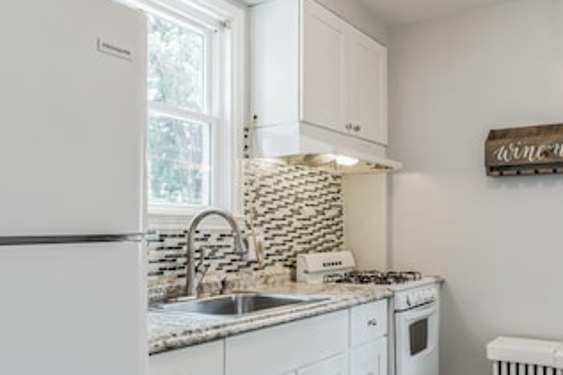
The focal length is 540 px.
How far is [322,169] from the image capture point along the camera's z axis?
3.39 metres

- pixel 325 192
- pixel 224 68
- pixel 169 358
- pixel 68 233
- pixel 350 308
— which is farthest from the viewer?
pixel 325 192

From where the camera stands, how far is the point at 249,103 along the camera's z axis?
112 inches

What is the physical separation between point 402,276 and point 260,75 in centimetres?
136

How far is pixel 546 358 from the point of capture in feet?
8.30

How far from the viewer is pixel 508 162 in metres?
2.94

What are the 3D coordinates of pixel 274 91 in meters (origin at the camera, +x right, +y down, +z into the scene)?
(-0.02, -0.47, 2.78)

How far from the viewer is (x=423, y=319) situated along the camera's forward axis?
9.38 ft

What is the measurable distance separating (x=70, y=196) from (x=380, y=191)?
2.66 metres

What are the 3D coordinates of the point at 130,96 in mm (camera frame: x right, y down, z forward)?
(-289, -171, 1106)

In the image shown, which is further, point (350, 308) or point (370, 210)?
point (370, 210)

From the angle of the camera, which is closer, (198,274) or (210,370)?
(210,370)

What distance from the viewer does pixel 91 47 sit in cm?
103

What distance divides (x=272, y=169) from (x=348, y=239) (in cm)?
84

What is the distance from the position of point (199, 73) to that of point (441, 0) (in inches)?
57.9

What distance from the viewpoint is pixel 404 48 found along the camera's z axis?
11.5ft

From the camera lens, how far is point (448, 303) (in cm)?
314

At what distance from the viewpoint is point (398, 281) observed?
2.85 meters

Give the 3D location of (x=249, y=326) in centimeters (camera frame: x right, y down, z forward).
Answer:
(-10, 45, 172)

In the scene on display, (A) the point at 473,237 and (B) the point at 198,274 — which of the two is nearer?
(B) the point at 198,274

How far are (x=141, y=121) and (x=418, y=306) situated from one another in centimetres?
211

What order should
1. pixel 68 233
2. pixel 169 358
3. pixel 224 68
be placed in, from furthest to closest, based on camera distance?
pixel 224 68 > pixel 169 358 > pixel 68 233

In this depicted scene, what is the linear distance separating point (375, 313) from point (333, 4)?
1.68 meters
